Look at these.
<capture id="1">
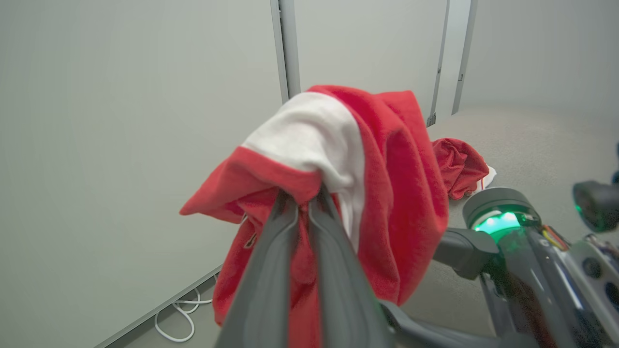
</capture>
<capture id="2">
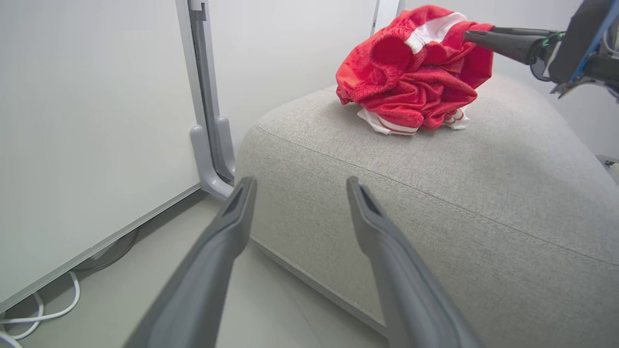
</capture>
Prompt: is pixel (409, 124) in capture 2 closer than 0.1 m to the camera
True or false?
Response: False.

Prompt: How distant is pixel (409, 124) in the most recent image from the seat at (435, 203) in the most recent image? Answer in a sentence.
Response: The segment joining the seat at (435, 203) in the most recent image and pixel (409, 124) in the most recent image has a length of 0.104 m.

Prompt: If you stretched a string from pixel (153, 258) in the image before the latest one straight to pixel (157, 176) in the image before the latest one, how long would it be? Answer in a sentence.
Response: The distance from pixel (153, 258) in the image before the latest one to pixel (157, 176) in the image before the latest one is 0.221 m.

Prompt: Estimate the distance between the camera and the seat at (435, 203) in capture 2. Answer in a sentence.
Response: Measured from the camera, the seat at (435, 203) in capture 2 is 0.255 m away.

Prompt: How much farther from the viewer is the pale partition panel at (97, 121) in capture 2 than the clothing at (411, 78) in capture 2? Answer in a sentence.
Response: Relative to the clothing at (411, 78) in capture 2, the pale partition panel at (97, 121) in capture 2 is further back by 0.116 m.

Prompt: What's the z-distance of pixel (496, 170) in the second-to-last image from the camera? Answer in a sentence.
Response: The estimated depth of pixel (496, 170) in the second-to-last image from the camera is 0.540 m.

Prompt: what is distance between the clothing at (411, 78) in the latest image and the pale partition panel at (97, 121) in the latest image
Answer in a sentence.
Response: Between the clothing at (411, 78) in the latest image and the pale partition panel at (97, 121) in the latest image, the distance is 0.516 m.

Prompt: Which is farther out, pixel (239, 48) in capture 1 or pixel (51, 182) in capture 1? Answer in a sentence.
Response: Of pixel (239, 48) in capture 1 and pixel (51, 182) in capture 1, the one with the larger depth is pixel (239, 48) in capture 1.

